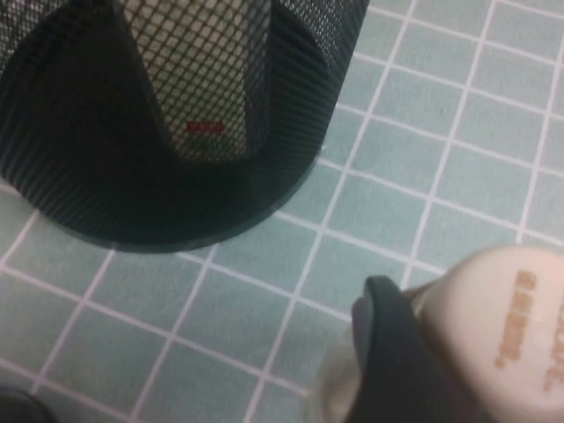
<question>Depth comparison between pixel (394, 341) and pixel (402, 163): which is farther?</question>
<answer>Pixel (402, 163)</answer>
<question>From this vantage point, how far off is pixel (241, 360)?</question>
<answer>Approximately 26.5 cm</answer>
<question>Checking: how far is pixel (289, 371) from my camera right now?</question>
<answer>Approximately 26.3 cm</answer>
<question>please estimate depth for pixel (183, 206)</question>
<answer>Approximately 27.4 cm</answer>
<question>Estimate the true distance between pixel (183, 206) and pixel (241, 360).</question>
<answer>Approximately 8.3 cm</answer>
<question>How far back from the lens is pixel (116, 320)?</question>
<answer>Approximately 27.5 cm</answer>
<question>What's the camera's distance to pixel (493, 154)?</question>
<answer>Approximately 31.6 cm</answer>
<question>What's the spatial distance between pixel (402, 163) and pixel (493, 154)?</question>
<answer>Approximately 5.4 cm</answer>
